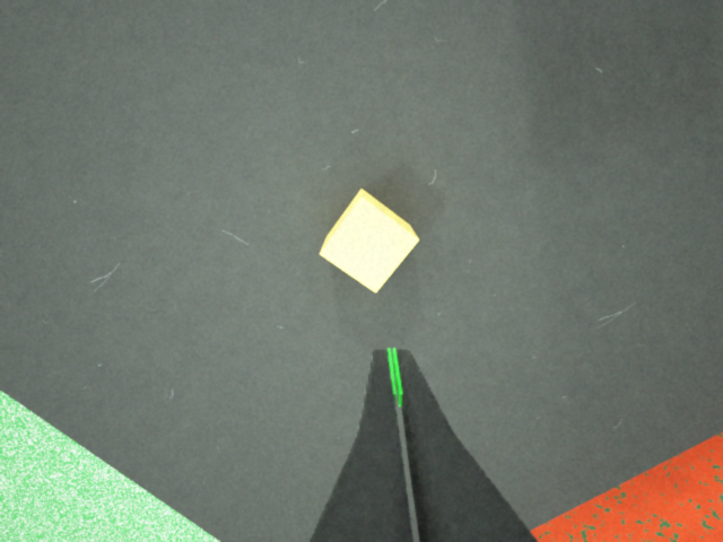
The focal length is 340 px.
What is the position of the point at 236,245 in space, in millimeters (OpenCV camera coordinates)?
(-97, -20, 265)

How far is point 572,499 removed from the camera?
35.7 centimetres

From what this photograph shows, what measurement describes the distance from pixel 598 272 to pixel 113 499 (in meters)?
1.863

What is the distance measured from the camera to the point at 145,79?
0.227m

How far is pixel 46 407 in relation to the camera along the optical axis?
1.039ft

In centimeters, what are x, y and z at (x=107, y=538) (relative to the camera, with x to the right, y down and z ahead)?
(-107.7, 113.4, 145.0)

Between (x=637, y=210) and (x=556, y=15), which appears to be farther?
(x=637, y=210)

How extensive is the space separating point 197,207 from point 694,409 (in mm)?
472

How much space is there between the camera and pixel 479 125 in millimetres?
237

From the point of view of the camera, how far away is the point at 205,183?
0.250m

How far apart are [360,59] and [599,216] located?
0.207 meters

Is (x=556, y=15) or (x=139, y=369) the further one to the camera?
(x=139, y=369)

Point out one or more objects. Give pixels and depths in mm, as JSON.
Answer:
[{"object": "cube", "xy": [368, 241], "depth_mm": 218}]

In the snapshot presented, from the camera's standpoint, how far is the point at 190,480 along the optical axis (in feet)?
1.140

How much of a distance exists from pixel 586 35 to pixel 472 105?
0.080 m

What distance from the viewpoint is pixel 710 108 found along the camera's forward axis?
0.766 ft

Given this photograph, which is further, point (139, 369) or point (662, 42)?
point (139, 369)

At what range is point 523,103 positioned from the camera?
0.762 feet
